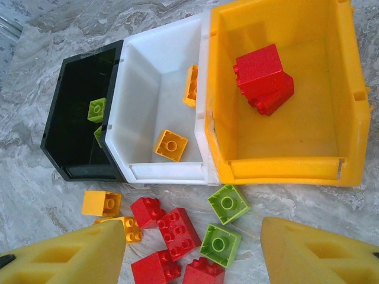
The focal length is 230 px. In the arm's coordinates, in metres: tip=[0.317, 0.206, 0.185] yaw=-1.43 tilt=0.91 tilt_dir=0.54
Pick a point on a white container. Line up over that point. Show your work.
White container: pixel (172, 171)
Going straight down, the gripper lands at: (267, 230)
Offset right in the image ~ -0.086 m
Offset up in the image ~ 0.062 m
Image right, in the arm's axes = (cos(yaw), sin(yaw)) = (cos(-1.43), sin(-1.43)) = (0.140, -0.990)
Image up, in the arm's axes = (-sin(yaw), cos(yaw)) = (0.990, 0.140)
Move = offset right * image right + offset up * image up = -0.086 * (0.140, -0.990) + 0.062 * (0.990, 0.140) = (0.049, 0.094) m
Target = tip + move = (0.317, 0.206) + (0.049, 0.094) = (0.366, 0.300) m
Distance to move = sqrt(0.049**2 + 0.094**2) = 0.106 m
Lined up already (within 0.02 m)? 0.106 >= 0.02, so no
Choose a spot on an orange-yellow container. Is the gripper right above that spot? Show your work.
Orange-yellow container: pixel (284, 169)
Going straight down, the gripper lands at: (267, 230)
Offset right in the image ~ 0.028 m
Offset up in the image ~ 0.050 m
Image right, in the arm's axes = (cos(yaw), sin(yaw)) = (cos(-1.43), sin(-1.43)) = (0.140, -0.990)
Image up, in the arm's axes = (-sin(yaw), cos(yaw)) = (0.990, 0.140)
Move = offset right * image right + offset up * image up = 0.028 * (0.140, -0.990) + 0.050 * (0.990, 0.140) = (0.053, -0.021) m
Target = tip + move = (0.317, 0.206) + (0.053, -0.021) = (0.370, 0.185) m
Distance to move = sqrt(0.053**2 + (-0.021)**2) = 0.057 m
Lined up (within 0.02 m)? 0.057 >= 0.02, so no
